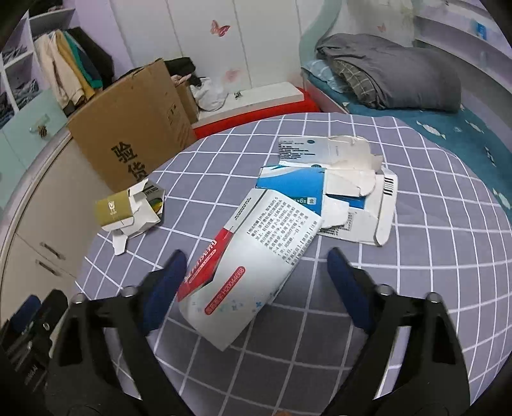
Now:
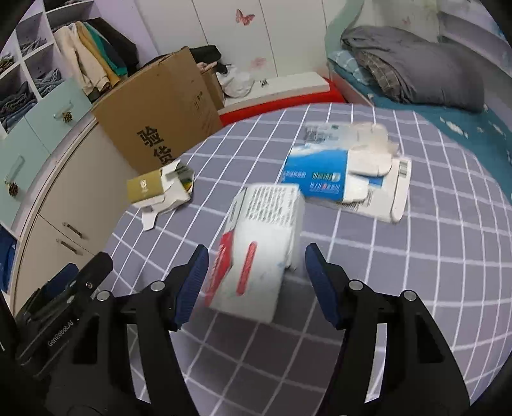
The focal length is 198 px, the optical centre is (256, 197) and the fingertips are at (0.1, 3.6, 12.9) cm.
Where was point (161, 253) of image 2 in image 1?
[133, 278]
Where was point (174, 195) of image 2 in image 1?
[143, 217]
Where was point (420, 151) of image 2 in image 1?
[402, 158]
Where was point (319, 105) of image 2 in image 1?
[294, 115]
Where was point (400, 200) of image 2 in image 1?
[386, 219]
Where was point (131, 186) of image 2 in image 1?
[99, 208]
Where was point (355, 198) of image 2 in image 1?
[334, 222]
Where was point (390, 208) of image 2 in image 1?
[374, 230]
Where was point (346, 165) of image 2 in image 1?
[323, 187]
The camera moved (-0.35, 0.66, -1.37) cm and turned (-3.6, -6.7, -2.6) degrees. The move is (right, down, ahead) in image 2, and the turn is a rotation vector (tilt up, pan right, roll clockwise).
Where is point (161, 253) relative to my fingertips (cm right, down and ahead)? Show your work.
Match in image 1: (133, 278)
Lens distortion: too large to triangulate
Depth by eye ≈ 17.9 cm
Right of the camera ≈ -9.8 cm
Down from the camera ≈ 5.7 cm
From the fingertips = (right, down, depth) − fingertips = (-9.8, 5.7, 17.9) − (0.1, 3.6, 12.9) = (-9.9, 2.1, 5.0) cm
Would the fingertips close on that exact spot? no
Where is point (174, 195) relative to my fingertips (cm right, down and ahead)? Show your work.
Match in image 1: (143, 217)
Lens distortion: too large to triangulate
Depth by eye ≈ 19.7 cm
Right of the camera ≈ -8.8 cm
Down from the camera ≈ -0.2 cm
From the fingertips = (right, down, depth) − fingertips = (-8.8, -0.2, 19.7) − (0.1, 3.6, 12.9) = (-8.9, -3.8, 6.8) cm
Would the fingertips close on that exact spot? no
